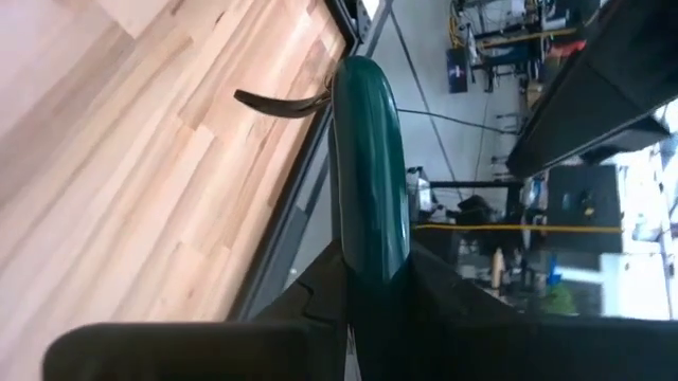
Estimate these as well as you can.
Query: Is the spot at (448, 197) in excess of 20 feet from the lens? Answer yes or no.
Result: no
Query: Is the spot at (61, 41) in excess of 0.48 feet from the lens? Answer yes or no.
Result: yes
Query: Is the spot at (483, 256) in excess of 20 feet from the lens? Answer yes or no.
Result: no
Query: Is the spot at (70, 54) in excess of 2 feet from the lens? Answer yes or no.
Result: no
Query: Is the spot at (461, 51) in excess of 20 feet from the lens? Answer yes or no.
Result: no
